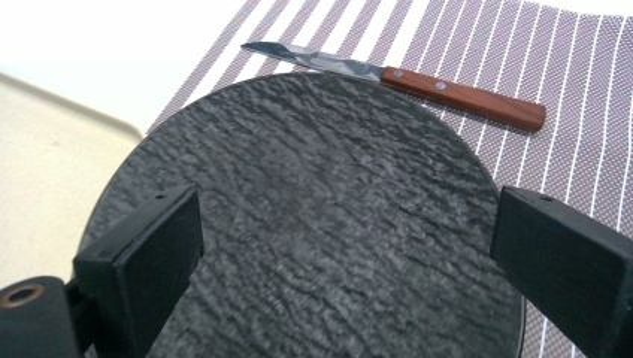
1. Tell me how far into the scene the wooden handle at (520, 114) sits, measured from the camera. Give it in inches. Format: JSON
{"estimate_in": 7.4}
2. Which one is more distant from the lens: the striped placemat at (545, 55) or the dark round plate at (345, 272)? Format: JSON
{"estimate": "striped placemat"}
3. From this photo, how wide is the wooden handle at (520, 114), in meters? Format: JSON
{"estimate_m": 0.014}
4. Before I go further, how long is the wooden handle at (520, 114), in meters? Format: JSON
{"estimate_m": 0.095}
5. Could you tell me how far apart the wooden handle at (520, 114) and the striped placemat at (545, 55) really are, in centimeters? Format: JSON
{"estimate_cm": 6.2}
